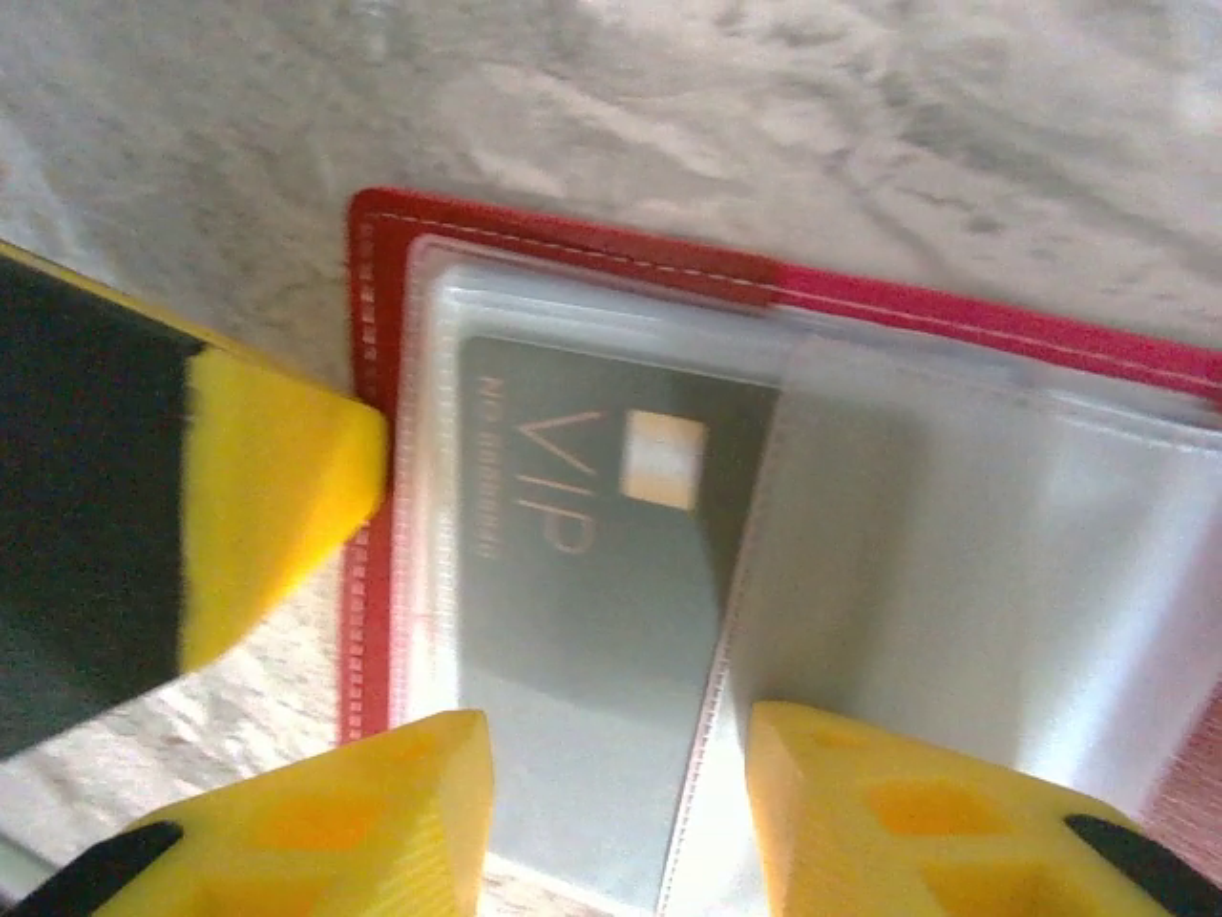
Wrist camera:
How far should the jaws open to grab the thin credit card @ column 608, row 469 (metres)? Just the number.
0.040
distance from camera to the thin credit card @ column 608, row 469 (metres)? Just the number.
0.098
